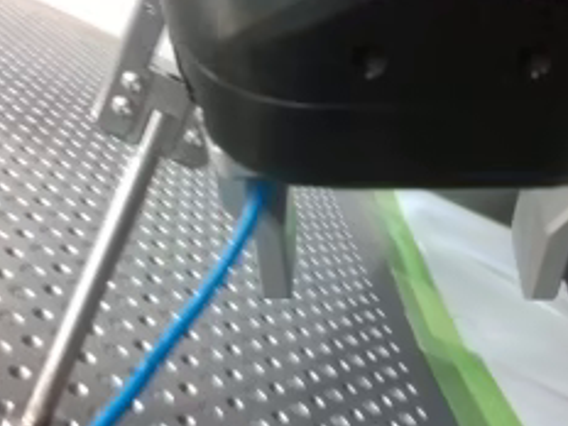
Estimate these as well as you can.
how much farther the spot at pixel 522,422 is than the spot at pixel 468,96: 324 millimeters
depth of the plain metal post at pixel 89,295: 220 millimeters
the spot at pixel 64,67 vs the spot at pixel 55,226 farther: the spot at pixel 64,67
foreground pick, the spot at pixel 463,312 vs the spot at pixel 177,282: the spot at pixel 177,282
measured depth of the spot at pixel 397,290: 507 millimeters
